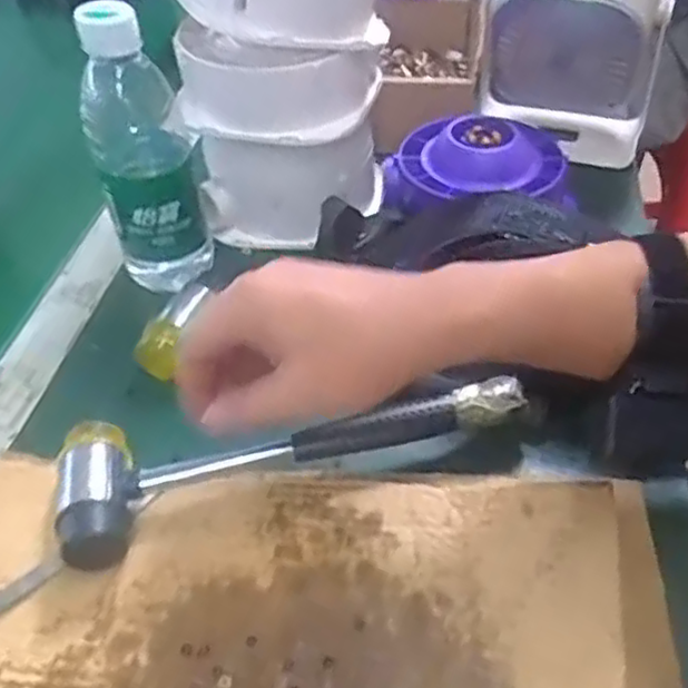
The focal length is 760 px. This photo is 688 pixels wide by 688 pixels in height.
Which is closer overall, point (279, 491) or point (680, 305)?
point (680, 305)

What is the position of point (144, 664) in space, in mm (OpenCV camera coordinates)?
(-90, 148, 362)

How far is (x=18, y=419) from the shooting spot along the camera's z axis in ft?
1.603

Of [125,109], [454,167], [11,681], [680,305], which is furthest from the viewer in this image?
[454,167]

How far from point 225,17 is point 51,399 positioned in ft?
0.868

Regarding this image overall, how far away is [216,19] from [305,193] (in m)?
0.129

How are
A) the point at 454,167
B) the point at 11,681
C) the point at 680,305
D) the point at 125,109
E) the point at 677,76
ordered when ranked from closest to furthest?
1. the point at 680,305
2. the point at 11,681
3. the point at 125,109
4. the point at 454,167
5. the point at 677,76

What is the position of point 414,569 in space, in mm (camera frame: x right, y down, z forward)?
(37, 114, 379)

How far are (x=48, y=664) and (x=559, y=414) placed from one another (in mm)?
291

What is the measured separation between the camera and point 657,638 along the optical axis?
0.354m

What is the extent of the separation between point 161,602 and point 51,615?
51mm

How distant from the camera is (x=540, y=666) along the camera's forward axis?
1.109ft

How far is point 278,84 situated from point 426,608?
1.133ft

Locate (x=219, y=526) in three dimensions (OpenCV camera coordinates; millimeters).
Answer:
(-63, 96, 410)

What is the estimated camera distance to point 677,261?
1.103 feet

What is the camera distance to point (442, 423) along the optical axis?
1.410 ft

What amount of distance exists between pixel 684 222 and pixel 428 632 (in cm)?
123.5

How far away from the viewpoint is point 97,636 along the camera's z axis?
0.376 metres

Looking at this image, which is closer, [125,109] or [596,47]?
[125,109]

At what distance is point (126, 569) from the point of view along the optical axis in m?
0.398

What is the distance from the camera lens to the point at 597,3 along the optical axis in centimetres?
54.1

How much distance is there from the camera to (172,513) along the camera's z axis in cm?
42.1

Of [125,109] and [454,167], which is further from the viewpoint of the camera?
[454,167]
